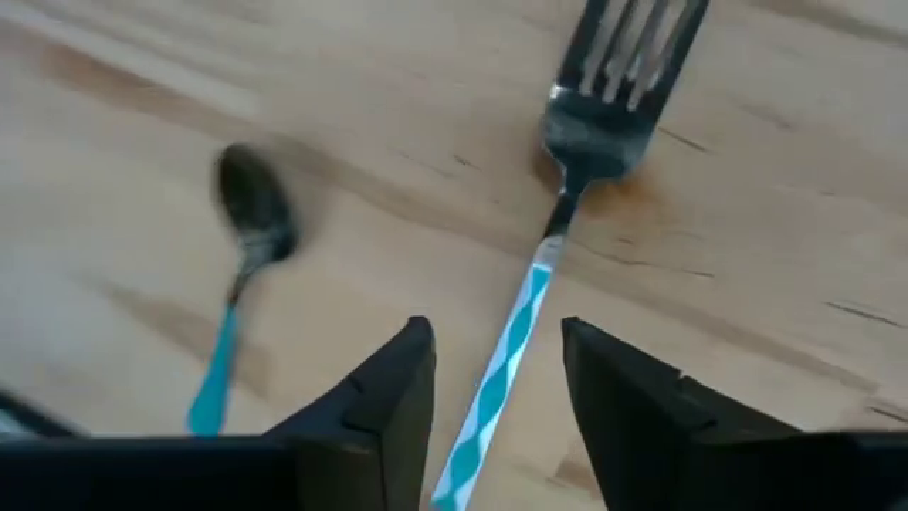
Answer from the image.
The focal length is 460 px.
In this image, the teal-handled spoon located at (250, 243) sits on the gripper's left.
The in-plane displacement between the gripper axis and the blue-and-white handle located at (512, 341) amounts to 0.7 cm to the right and 2.8 cm down.
